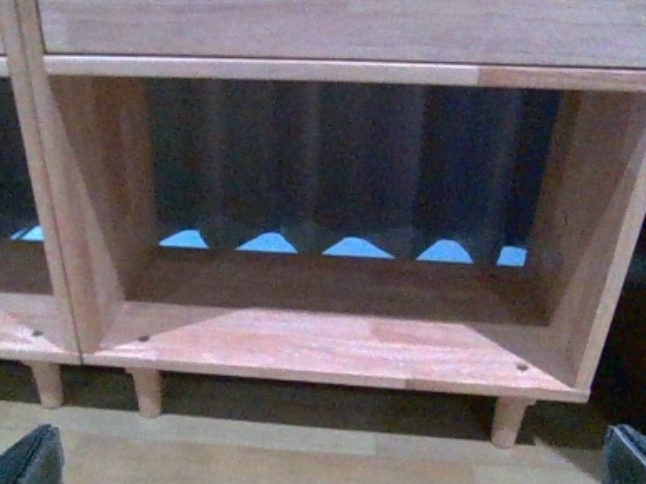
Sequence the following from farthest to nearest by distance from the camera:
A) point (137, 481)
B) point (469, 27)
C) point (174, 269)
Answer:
point (174, 269) → point (137, 481) → point (469, 27)

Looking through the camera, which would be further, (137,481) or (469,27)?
(137,481)

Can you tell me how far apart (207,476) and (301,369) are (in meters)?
0.169

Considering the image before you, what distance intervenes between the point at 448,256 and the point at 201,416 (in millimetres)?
443

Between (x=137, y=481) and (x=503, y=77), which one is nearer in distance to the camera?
(x=503, y=77)

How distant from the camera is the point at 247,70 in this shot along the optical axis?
60.1 centimetres

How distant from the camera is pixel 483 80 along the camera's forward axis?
0.597 meters

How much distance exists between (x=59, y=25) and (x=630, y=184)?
0.547 m

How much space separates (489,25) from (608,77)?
0.364 ft

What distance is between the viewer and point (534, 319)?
0.889 m

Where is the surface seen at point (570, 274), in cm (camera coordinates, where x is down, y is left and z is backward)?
(4.0, -29.2, -81.0)

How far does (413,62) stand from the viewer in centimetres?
59.1

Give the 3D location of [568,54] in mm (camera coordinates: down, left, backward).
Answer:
(-156, -204, -586)

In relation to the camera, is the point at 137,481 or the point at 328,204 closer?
the point at 137,481

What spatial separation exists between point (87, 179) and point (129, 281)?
196 millimetres

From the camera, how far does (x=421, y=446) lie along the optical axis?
815 millimetres

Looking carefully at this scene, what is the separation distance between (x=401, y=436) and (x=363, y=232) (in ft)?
1.083

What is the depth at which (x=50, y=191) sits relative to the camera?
0.674 meters

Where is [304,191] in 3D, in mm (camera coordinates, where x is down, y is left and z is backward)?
(-74, 29, -995)

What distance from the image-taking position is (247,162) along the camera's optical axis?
984 millimetres

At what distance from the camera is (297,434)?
0.825 meters

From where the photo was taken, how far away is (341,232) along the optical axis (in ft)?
3.378

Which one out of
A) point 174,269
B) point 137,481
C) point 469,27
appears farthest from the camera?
point 174,269
